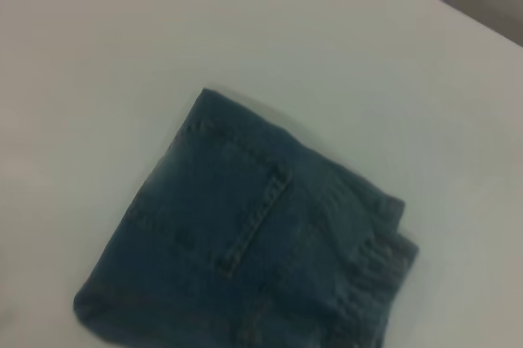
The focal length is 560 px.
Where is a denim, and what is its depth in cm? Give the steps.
Location: (252, 253)
Edges: (134, 198), (382, 345)
Apparent span = sqrt((382 - 134)^2 + (345 - 198)^2) = 288 px
Physical span: about 28.2 cm
Depth = focal length * physical span / apparent span = 560 * 28.2 / 288 = 54.8 cm
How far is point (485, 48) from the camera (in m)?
0.604
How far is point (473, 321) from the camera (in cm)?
54.5
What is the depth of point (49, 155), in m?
0.576
